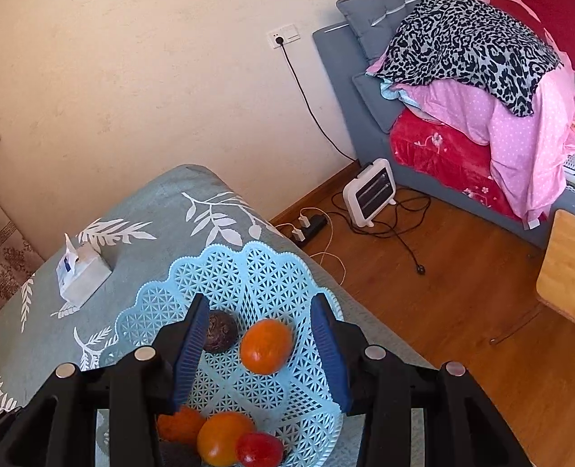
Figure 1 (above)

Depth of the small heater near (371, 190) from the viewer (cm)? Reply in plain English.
Along the camera's viewing axis, the small heater near (371, 190) is 125.7 cm out.
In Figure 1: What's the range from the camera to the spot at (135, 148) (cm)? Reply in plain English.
The spot at (135, 148) sits 99.6 cm from the camera.
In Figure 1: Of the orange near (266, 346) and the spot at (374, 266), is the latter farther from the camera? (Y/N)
Y.
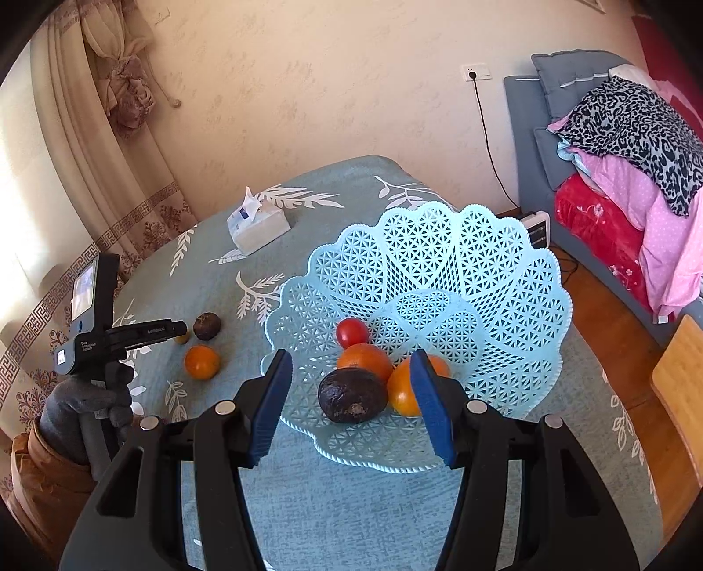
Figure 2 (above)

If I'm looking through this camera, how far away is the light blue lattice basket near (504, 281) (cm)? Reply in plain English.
The light blue lattice basket near (504, 281) lies at roughly 18.5 cm from the camera.
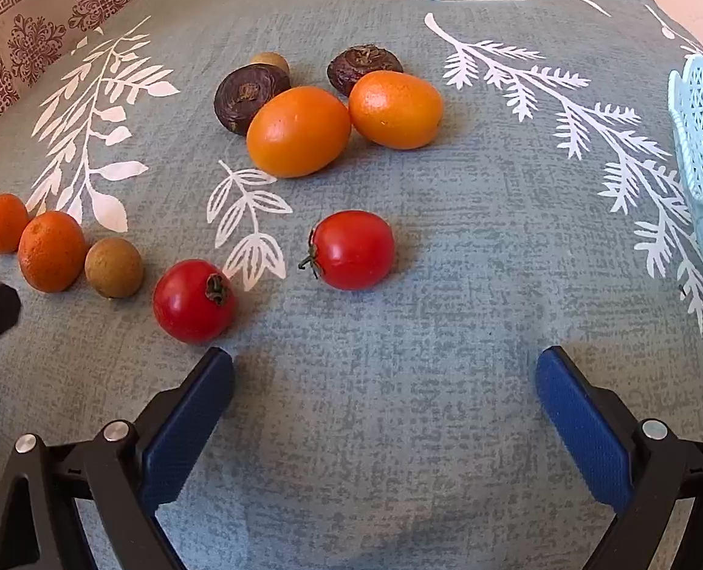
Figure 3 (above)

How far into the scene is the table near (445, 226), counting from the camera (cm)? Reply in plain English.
Judging by eye, the table near (445, 226) is 13.5 cm from the camera.
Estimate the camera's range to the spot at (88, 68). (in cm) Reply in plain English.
From the lens, the spot at (88, 68) is about 27.1 cm away.
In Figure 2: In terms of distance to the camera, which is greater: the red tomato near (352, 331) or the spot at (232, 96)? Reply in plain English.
From the camera's viewpoint, the farther of the red tomato near (352, 331) and the spot at (232, 96) is the spot at (232, 96).
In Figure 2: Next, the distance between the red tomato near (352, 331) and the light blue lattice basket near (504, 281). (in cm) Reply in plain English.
The red tomato near (352, 331) and the light blue lattice basket near (504, 281) sit about 12.7 cm from each other.
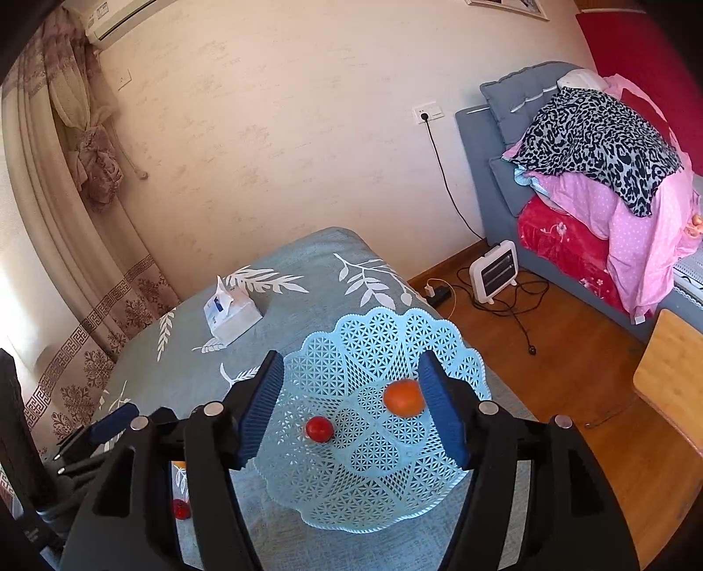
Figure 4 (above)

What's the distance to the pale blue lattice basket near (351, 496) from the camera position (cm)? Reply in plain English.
Judging by eye, the pale blue lattice basket near (351, 496) is 17.8 cm from the camera.
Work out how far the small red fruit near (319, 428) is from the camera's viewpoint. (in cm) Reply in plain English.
Measured from the camera, the small red fruit near (319, 428) is 23.6 cm away.
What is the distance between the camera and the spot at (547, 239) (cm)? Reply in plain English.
The distance between the lens and the spot at (547, 239) is 98.6 cm.
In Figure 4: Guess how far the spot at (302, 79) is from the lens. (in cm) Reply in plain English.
The spot at (302, 79) sits 92.5 cm from the camera.
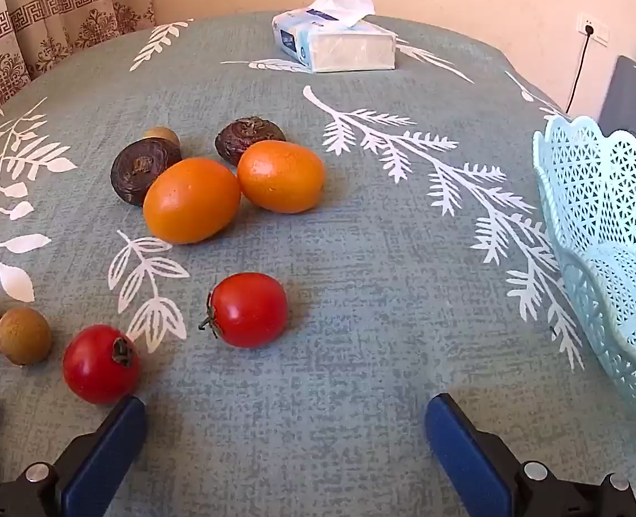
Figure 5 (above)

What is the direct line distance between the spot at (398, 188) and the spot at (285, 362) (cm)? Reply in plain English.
The direct distance between the spot at (398, 188) and the spot at (285, 362) works out to 11.5 cm.
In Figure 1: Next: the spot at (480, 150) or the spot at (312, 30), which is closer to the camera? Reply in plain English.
When the spot at (480, 150) and the spot at (312, 30) are compared by distance to the camera, the closer is the spot at (480, 150).
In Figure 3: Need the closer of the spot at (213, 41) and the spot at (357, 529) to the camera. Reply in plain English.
Depth-wise, of the spot at (213, 41) and the spot at (357, 529), the nearer is the spot at (357, 529).
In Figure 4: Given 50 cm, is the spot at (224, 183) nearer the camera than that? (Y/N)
N.
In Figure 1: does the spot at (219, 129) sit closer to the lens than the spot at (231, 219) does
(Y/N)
N.
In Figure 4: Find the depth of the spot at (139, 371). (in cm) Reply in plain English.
The camera is separated from the spot at (139, 371) by 49.4 cm.
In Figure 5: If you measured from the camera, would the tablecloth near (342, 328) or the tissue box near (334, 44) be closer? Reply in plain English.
Measured from the camera, the closer of the tablecloth near (342, 328) and the tissue box near (334, 44) is the tablecloth.
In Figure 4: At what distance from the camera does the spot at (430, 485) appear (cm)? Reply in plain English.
Measured from the camera, the spot at (430, 485) is 15.4 cm away.
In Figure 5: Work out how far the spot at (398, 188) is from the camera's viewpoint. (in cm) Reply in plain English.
The estimated depth of the spot at (398, 188) from the camera is 18.4 cm.
